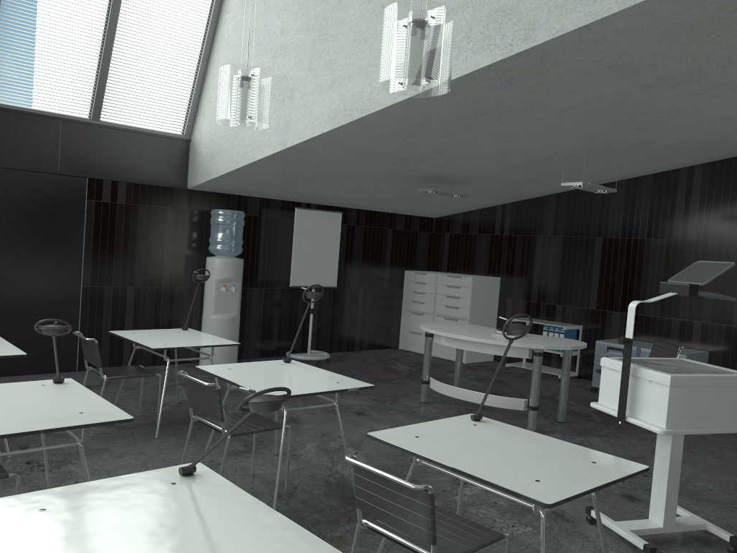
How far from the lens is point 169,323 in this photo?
7.15 metres

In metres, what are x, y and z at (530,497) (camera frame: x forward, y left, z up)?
(2.12, -0.53, -0.73)

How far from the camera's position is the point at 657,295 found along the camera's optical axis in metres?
7.20

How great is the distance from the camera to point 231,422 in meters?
3.64

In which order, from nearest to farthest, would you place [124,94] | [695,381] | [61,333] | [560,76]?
1. [61,333]
2. [695,381]
3. [560,76]
4. [124,94]

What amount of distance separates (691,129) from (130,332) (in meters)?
5.06

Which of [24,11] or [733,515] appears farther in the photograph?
[24,11]

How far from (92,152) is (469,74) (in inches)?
163

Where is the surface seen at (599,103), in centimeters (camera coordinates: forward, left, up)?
(482, -174, 131)

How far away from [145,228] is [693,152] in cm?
572

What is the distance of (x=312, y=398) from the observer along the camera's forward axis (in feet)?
19.8

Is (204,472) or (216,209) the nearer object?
(204,472)

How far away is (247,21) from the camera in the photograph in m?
6.34

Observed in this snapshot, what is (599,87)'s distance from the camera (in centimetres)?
451

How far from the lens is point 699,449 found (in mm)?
5158

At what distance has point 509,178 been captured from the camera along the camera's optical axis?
728cm

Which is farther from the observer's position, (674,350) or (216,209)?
(216,209)

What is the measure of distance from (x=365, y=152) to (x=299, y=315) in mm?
2999

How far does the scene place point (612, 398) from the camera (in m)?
3.40

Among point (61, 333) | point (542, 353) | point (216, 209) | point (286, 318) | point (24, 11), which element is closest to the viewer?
point (61, 333)

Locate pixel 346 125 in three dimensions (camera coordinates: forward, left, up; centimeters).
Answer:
(513, 18, 121)

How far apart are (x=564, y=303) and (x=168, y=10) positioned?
223 inches

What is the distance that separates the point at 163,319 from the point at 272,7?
3.47 m
